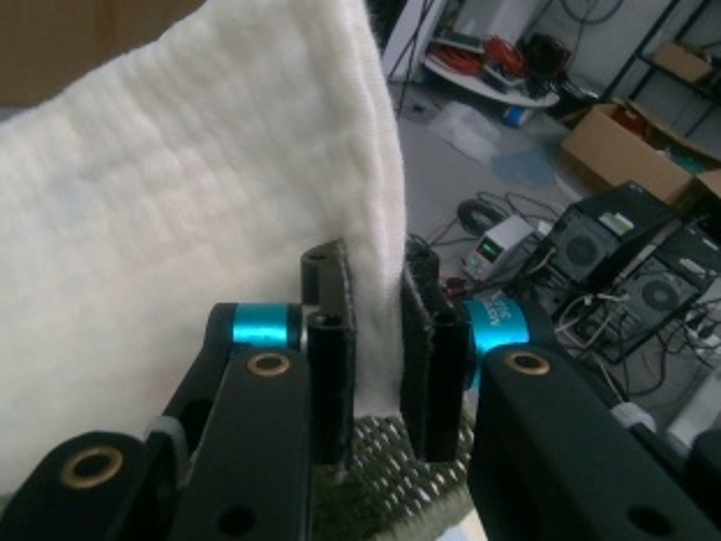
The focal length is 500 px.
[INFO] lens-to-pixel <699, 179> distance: 205 centimeters
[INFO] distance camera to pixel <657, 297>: 140 centimeters
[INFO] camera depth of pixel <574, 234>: 141 centimeters
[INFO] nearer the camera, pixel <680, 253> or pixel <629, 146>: Pixel <680, 253>
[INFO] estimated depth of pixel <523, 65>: 256 centimeters
